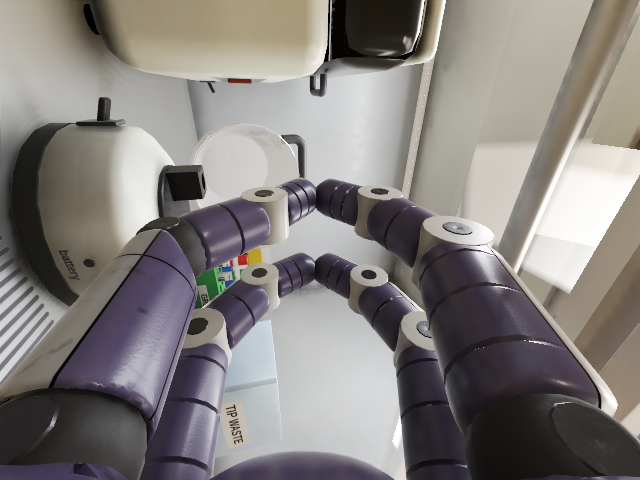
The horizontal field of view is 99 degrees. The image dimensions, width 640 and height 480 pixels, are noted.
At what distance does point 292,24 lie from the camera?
0.825ft

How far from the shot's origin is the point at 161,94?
1.432 feet

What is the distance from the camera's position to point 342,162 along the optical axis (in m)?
0.823

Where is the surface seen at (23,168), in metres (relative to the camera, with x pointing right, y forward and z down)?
(-0.165, 0.151, -0.040)

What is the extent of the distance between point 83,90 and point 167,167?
10.6 cm

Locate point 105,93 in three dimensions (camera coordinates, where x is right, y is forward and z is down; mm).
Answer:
(-205, 261, -140)

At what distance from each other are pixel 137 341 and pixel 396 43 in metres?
0.343

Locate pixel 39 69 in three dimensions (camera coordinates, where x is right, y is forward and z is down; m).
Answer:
(-0.184, 0.179, -0.112)

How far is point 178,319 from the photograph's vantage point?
0.080 metres

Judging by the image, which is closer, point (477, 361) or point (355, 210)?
point (477, 361)

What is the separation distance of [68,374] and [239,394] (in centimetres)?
33.1

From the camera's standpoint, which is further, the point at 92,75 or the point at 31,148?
the point at 92,75

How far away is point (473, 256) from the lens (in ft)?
0.305

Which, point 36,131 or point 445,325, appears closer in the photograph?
point 445,325

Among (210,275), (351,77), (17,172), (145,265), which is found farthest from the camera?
(351,77)

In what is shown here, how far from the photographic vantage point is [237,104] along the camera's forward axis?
687 millimetres

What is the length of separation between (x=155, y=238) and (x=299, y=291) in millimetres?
934

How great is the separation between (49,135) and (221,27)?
16.4 cm

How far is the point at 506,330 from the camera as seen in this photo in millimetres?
65

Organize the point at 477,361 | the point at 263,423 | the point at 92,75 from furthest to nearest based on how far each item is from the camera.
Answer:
the point at 263,423, the point at 92,75, the point at 477,361

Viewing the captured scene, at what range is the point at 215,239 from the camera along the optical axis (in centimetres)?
12.0

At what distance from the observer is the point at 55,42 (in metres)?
0.198

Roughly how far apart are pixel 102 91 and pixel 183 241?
0.252 metres
